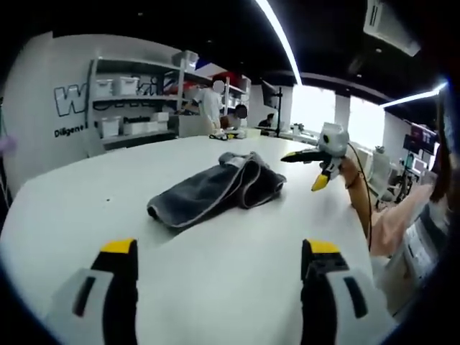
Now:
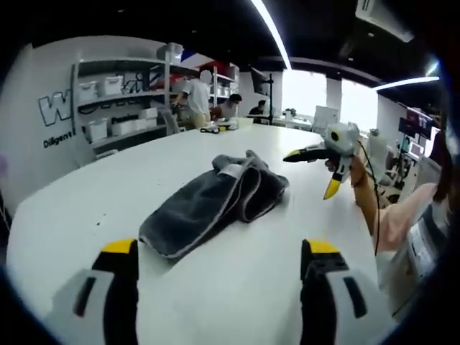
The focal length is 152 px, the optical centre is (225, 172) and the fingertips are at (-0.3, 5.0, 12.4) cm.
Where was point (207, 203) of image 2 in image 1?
[210, 188]
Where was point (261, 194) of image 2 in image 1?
[259, 184]
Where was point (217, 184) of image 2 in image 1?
[221, 172]
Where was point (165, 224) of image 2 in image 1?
[172, 201]
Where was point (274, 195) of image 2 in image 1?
[272, 188]
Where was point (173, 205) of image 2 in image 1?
[180, 189]
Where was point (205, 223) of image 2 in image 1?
[207, 203]
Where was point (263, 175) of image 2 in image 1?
[263, 169]
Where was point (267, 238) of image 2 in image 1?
[264, 226]
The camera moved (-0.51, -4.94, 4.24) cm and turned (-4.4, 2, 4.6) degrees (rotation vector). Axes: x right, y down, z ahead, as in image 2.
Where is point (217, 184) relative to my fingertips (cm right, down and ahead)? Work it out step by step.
Match in image 1: (221, 172)
Lens distortion: small
Without the rotation = (221, 172) rotated by (4.4, -2, -4.6) degrees = (215, 161)
Shift in y = 161 - 184 = -23 px
Pixels from centre = 161 - 172 = -11 px
Depth = (focal length * move down - pixels from centre * move ahead) / shift = (152 * (-4.94) - (-11) * 4.24) / (-23) = (-750.88 - (-46.64)) / (-23) = -704.24 / (-23) = 30.6 cm
Right of the camera = (x - centre x) * depth / focal length = (217 - 225) * 30.6 / 152 = -1.6 cm
Down from the camera = (y - centre y) * depth / focal length = (184 - 172) * 30.6 / 152 = 2.4 cm
Offset = (right, down, depth) - fingertips = (-1.6, 2.4, 30.6) - (-0.3, 5.0, 12.4) = (-1.3, -2.6, 18.2) cm
Between the fingers? no
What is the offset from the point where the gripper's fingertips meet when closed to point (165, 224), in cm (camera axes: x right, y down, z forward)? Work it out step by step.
Match in image 1: (172, 201)
Lens distortion: too large to triangulate
Depth ≈ 24.7 cm
Right of the camera ≈ -10.7 cm
Down from the camera ≈ 9.4 cm
Offset = (right, down, depth) - fingertips = (-10.7, 9.4, 24.7) - (-0.3, 5.0, 12.4) = (-10.4, 4.4, 12.3) cm
Between the fingers? no
